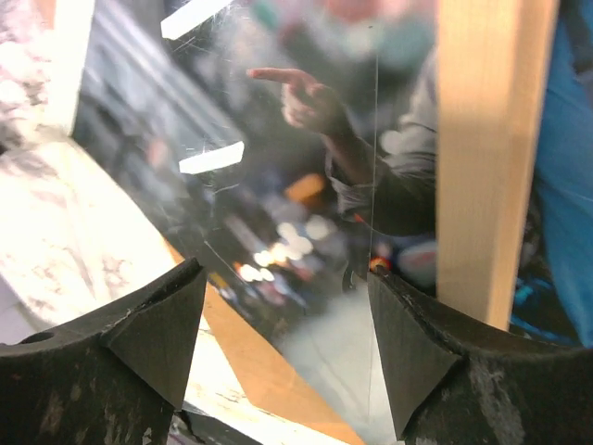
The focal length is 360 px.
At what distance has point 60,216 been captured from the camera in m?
0.29

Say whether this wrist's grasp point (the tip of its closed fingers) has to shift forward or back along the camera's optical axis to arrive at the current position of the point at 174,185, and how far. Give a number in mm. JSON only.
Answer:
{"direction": "forward", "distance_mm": 34}

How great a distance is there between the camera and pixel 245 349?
251 millimetres

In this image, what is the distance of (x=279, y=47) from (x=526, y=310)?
12.1 cm

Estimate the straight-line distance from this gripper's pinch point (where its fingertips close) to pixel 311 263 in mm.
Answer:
20

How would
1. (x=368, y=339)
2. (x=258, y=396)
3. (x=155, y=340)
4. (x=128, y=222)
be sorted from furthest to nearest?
1. (x=258, y=396)
2. (x=128, y=222)
3. (x=368, y=339)
4. (x=155, y=340)

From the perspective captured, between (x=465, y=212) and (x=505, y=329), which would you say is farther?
(x=505, y=329)

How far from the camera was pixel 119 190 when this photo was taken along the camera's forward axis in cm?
22.2

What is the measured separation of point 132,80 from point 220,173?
5.4 cm

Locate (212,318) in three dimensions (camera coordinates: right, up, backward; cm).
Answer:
(-5.9, -6.4, -24.9)

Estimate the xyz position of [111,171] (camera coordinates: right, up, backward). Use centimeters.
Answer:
(-10.7, 3.1, -20.6)

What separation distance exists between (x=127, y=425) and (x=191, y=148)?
0.11 metres

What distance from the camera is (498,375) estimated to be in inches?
2.13

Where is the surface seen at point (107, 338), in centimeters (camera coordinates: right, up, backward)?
(-4.1, -2.4, -7.7)

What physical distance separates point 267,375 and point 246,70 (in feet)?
0.68

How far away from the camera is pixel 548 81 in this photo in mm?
86

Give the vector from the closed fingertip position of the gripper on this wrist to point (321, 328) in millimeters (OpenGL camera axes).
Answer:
(17, -35, -41)

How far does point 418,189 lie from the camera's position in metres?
0.12

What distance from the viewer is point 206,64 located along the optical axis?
5.16 inches

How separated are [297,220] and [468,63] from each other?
0.285 ft

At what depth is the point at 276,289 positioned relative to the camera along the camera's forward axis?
19.1 centimetres

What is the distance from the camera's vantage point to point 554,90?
0.284ft

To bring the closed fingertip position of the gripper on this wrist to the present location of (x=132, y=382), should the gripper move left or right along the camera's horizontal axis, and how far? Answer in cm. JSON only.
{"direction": "left", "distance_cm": 3.5}

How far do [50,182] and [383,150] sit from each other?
258mm

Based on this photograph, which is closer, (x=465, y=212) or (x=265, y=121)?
(x=465, y=212)

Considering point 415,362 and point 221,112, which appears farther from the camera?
point 221,112

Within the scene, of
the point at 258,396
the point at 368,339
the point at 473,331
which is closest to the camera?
the point at 473,331
